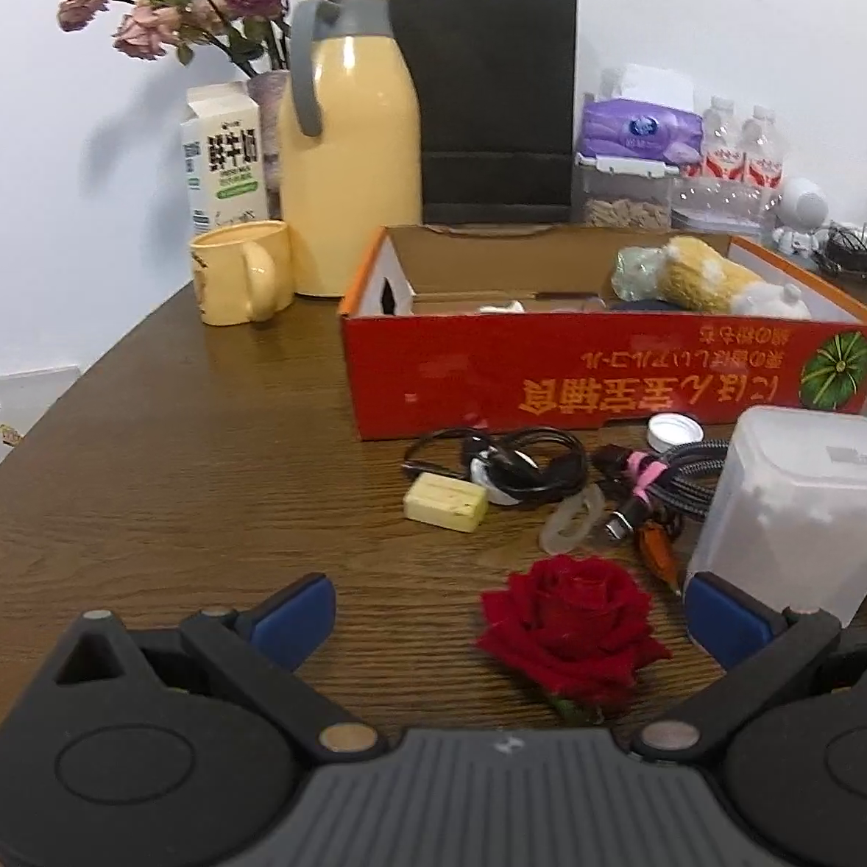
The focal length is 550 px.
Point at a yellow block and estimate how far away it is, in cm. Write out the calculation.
Pixel: (446, 503)
Opposite edges: (406, 493), (486, 512)
Apparent size = √((486 − 406)² + (512 − 493)²) = 82 px
True size ≈ 3.6 cm
Depth = focal length × true size ÷ apparent size = 550 × 3.6 ÷ 82 = 24.1 cm
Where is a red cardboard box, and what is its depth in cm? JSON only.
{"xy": [611, 385], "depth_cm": 28.3}
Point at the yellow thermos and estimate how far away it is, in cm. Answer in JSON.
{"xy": [350, 157], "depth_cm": 41.6}
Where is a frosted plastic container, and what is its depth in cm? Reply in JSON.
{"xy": [803, 514], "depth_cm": 13.7}
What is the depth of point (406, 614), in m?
0.194
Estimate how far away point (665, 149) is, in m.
0.526
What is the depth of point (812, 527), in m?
0.139
